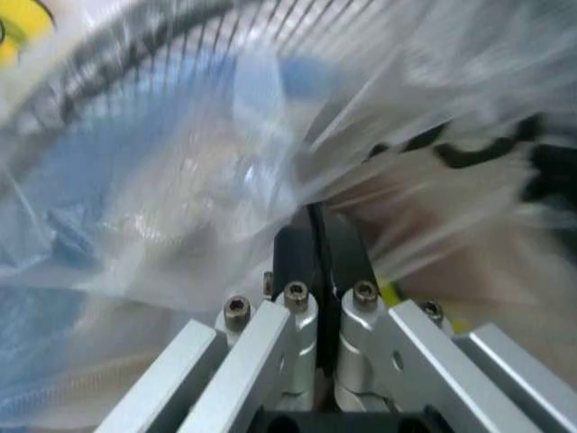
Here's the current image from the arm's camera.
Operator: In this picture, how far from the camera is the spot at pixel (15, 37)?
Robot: around 16.8 cm
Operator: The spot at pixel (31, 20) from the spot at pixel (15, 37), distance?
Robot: around 1.2 cm
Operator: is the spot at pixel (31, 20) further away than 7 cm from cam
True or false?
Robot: true
